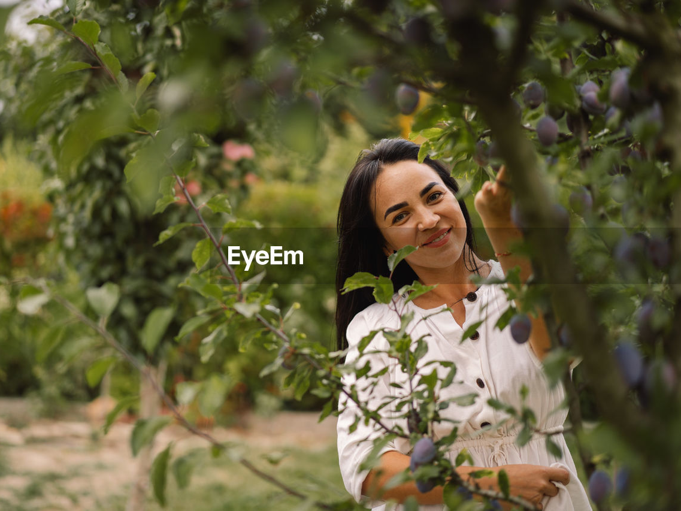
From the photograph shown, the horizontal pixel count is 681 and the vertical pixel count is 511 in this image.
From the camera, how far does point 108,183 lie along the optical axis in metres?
2.61

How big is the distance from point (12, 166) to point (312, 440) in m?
5.28

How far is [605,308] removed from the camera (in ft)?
1.71

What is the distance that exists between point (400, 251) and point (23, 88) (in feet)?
7.96

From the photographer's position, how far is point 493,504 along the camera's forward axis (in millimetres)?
669

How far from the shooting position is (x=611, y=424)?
1.42 feet

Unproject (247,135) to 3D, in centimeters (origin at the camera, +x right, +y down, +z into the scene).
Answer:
(-48, -61, 310)

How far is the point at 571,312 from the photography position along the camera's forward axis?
0.43 meters

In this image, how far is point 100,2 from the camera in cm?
42

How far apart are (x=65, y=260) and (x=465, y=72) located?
284 centimetres

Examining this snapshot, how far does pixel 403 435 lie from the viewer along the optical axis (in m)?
0.77

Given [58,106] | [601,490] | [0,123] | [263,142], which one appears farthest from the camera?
[0,123]

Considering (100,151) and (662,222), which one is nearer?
(662,222)

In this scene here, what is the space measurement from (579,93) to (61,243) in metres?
2.71

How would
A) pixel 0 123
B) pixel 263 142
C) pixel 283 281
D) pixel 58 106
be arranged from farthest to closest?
pixel 0 123, pixel 283 281, pixel 263 142, pixel 58 106

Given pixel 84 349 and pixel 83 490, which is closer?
pixel 84 349

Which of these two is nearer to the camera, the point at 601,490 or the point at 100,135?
the point at 100,135

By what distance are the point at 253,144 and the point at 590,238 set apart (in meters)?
2.84

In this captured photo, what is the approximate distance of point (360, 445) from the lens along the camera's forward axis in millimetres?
1116

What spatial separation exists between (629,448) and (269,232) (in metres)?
5.25

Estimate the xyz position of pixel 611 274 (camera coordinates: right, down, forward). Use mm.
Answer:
(255, 17, 578)

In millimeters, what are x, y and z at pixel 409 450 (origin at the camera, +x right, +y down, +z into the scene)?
(136, 382, 1193)

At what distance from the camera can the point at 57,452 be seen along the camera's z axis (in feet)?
16.0
